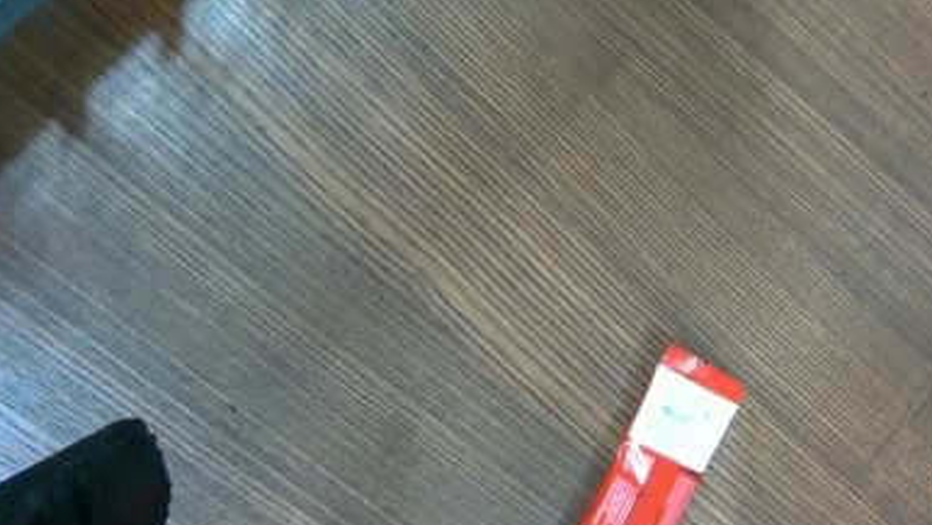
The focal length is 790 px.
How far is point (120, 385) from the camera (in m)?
0.23
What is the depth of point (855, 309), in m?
0.28
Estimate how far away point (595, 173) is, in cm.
26.1
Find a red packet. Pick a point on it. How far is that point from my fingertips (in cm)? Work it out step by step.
Where the fingertips would meet: pixel (551, 464), depth ≈ 9.5 cm
Red packet: pixel (690, 402), depth ≈ 25.9 cm
Forward = object depth - fingertip depth = 25.9 - 9.5 = 16.4 cm
Right of the fingertips ≈ 4.4 cm
Down from the fingertips ≈ 3.7 cm
Straight-line distance = sqrt(forward^2 + right^2 + down^2) = sqrt(16.4^2 + 4.4^2 + 3.7^2) = 17.4 cm
